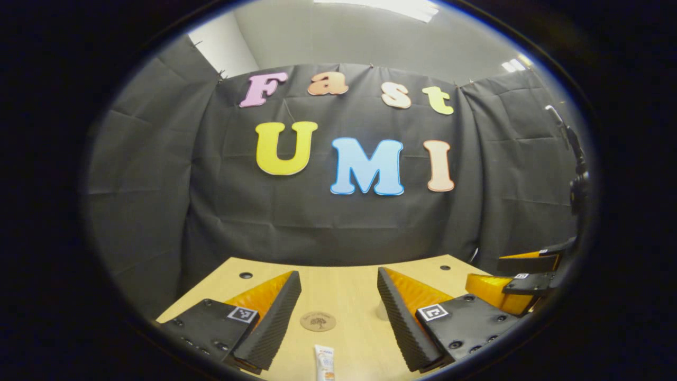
How far is point (x=267, y=79) from point (x=382, y=168)? Give it in mm.
=> 721
How far do you reckon point (x=465, y=141) is from point (x=210, y=208)? Give it in mm.
=> 1187
If you stretched a string from point (x=462, y=238) straight to point (x=204, y=269), how long would it be? Give it in mm.
=> 1225
What's the distance from my viewpoint to point (x=465, y=141)? Give it in mm.
=> 597
What distance separates point (x=382, y=168) from the camera? Give it in mm.
=> 592
Could you estimate how far point (x=210, y=208) is from the camera? Give it in mm.
=> 557
